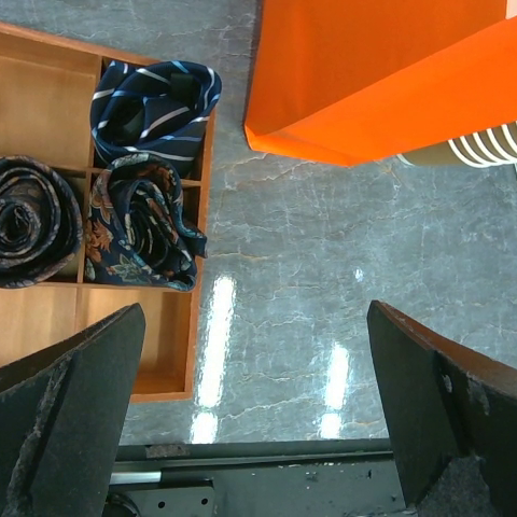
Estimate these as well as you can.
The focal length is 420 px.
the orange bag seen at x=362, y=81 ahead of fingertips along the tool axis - 14.5 centimeters
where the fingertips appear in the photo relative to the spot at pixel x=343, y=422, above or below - above
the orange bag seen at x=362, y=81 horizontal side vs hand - right
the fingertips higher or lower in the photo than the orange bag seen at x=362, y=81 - lower
